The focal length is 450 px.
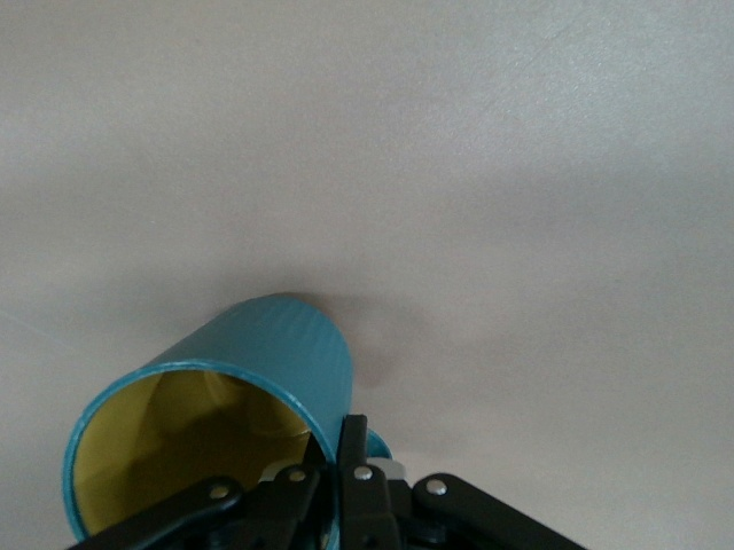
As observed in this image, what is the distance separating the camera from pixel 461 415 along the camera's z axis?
226mm

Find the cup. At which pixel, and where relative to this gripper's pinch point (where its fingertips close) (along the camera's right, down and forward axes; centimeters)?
[271,356], offset (-2.1, -3.4, -2.3)

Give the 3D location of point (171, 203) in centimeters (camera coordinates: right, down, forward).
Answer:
(-9.2, -3.4, 20.5)

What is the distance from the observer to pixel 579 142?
0.654 ft

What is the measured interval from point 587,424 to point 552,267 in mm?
85

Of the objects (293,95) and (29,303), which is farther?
(29,303)

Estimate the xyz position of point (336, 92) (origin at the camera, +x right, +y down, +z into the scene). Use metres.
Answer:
(-0.015, -0.081, 0.194)

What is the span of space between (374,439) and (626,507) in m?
0.149

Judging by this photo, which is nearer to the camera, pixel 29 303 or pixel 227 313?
pixel 227 313

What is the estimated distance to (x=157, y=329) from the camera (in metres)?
0.218

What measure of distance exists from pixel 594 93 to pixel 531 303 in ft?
0.323

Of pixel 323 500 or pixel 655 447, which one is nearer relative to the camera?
pixel 323 500

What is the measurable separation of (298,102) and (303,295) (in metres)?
0.087

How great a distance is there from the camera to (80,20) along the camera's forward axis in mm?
191

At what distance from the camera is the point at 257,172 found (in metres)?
0.201

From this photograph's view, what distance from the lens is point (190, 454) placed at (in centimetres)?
18.3

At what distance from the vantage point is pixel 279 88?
0.637 ft

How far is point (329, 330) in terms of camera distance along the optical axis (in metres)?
0.201
